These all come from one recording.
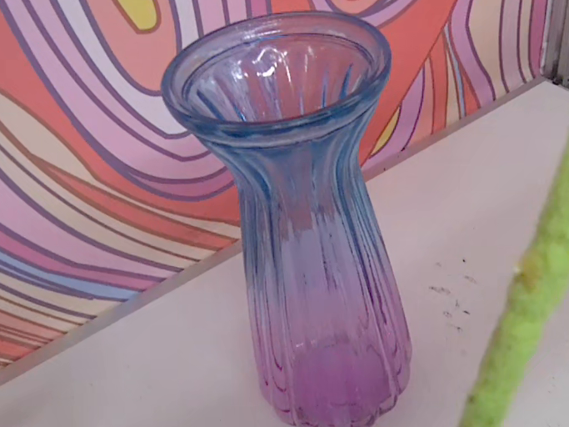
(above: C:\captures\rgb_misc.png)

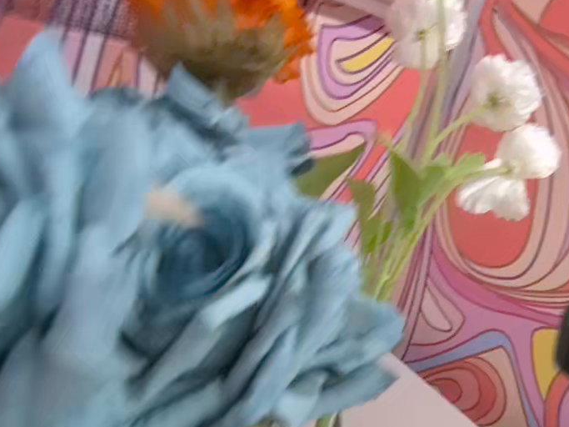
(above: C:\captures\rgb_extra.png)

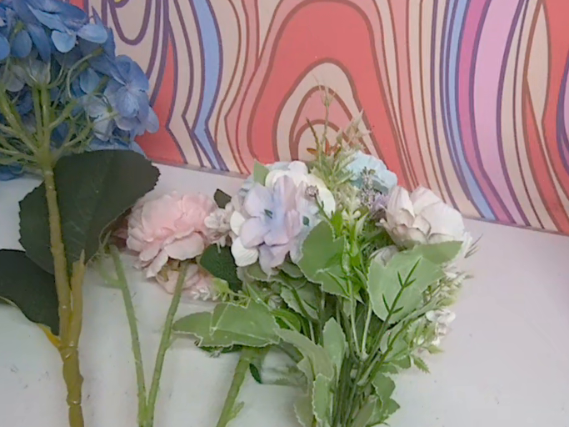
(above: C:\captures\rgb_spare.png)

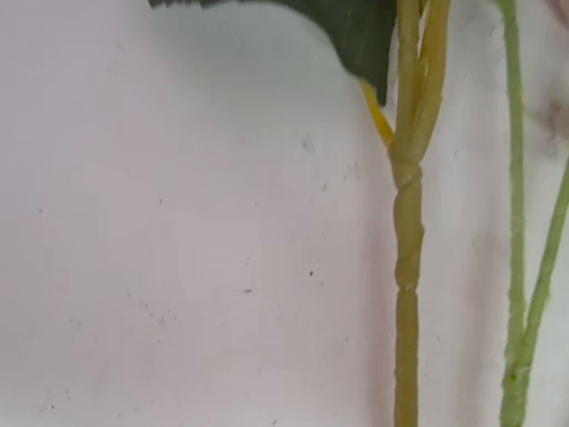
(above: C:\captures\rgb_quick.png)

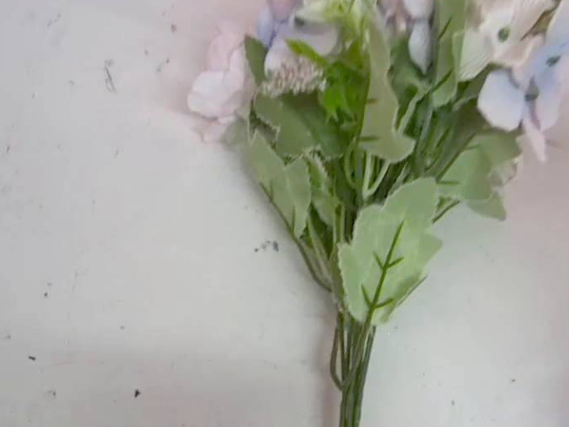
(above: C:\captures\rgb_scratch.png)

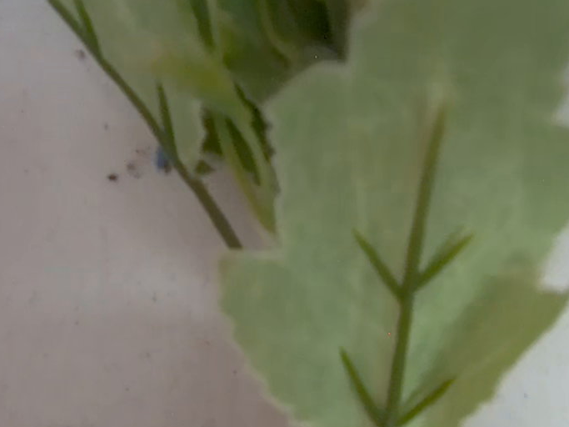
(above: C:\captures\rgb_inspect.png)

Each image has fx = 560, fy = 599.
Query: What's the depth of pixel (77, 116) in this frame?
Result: It's roughly 11.6 centimeters from the lens.
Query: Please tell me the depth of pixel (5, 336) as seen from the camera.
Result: I'd say 10.5 centimeters.
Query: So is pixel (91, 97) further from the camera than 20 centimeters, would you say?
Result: nope
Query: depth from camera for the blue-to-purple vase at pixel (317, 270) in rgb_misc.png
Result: The camera is 28.9 centimeters from the blue-to-purple vase at pixel (317, 270) in rgb_misc.png.
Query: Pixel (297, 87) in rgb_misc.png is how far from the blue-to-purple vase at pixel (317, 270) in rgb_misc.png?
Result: It comes to 8.7 centimeters.
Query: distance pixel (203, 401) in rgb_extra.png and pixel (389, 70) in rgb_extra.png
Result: Roughly 75.4 centimeters in a straight line.
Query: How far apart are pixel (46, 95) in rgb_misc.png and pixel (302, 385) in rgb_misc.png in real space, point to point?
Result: I'd say 27.0 centimeters.
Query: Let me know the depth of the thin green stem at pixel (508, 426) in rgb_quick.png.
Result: That's 14.4 centimeters.
